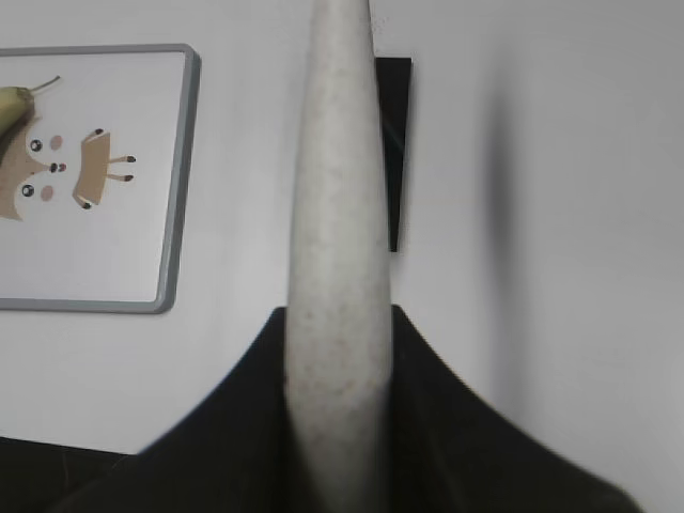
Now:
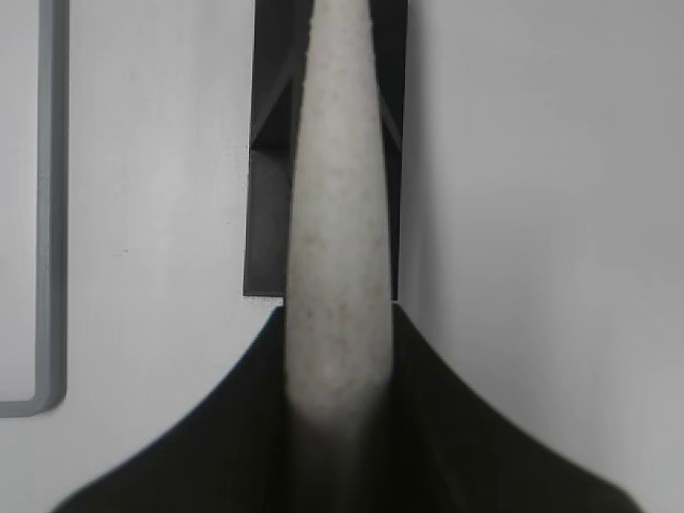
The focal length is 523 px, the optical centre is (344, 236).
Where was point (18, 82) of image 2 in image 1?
[166, 115]
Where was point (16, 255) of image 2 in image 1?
[154, 217]
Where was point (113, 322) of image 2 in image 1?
[208, 262]
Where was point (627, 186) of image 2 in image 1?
[567, 179]
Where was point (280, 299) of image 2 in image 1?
hidden
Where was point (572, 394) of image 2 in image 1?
[526, 327]
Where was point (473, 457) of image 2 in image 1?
on the gripper
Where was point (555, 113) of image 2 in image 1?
[511, 130]
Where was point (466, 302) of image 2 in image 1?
[446, 258]
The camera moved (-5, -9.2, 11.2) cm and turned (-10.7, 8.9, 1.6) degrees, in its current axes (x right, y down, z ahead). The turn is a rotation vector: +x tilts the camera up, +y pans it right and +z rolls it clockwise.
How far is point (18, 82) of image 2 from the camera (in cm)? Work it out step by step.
Same point in image 1: (166, 115)
Lens distortion: small
Corrected for the turn = (166, 115) rotated by (10.7, -8.9, -1.6) degrees = (48, 0)
Shift in y = 0 - 82 = -82 px
Pixels from centre = 0 - 236 = -236 px
Depth = (focal length * move down - pixels from centre * move ahead) / shift = (523 * (-9.2) - (-236) * 11.2) / (-82) = (-4811.6 - (-2643.2)) / (-82) = -2168.4 / (-82) = 26.4 cm
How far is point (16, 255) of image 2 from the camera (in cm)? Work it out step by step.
Same point in image 1: (154, 217)
Lens distortion: small
Corrected for the turn = (154, 217) rotated by (10.7, -8.9, -1.6) degrees = (47, 119)
Shift in y = 119 - 255 = -136 px
Pixels from centre = 119 - 236 = -117 px
Depth = (focal length * move down - pixels from centre * move ahead) / shift = (523 * (-9.2) - (-117) * 11.2) / (-136) = (-4811.6 - (-1310.4)) / (-136) = -3501.2 / (-136) = 25.7 cm
